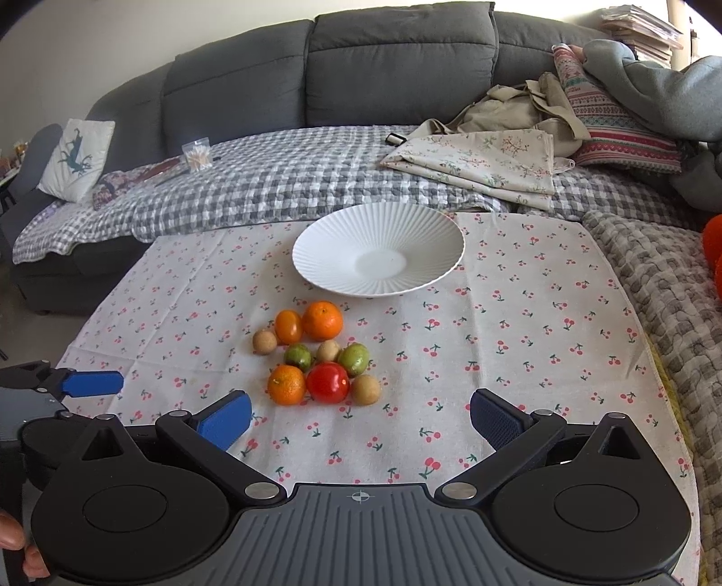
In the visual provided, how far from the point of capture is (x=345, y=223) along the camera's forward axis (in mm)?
477

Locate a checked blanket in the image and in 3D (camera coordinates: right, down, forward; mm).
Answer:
(280,180), at (-151, -240, 572)

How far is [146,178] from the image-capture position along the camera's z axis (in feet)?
2.864

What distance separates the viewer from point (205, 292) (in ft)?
1.473

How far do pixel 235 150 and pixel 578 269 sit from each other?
2.921 ft

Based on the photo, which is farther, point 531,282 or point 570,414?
point 531,282

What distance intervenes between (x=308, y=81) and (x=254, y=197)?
1.991 feet

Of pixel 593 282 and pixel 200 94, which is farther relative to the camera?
pixel 200 94

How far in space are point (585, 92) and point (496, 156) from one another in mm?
287

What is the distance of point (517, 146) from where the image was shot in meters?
0.554

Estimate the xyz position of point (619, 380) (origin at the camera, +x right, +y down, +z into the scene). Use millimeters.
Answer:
(248, 66, 254)

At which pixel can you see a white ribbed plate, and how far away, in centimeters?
[433, 230], 44.0 centimeters

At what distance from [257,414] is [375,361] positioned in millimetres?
125

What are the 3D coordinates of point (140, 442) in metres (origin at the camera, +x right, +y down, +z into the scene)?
(-0.061, 0.036, 0.073)

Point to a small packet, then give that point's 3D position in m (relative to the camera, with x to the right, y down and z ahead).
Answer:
[196, 154], at (-0.409, -0.388, 0.694)

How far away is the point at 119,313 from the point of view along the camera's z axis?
437 mm

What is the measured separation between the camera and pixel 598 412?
0.784 feet

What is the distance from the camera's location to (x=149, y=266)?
532 mm

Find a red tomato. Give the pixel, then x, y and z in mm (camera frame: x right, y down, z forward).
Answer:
[328,382], at (-30, 60, 285)

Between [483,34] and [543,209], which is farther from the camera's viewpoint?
[483,34]

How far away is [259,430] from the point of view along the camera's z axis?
0.932ft
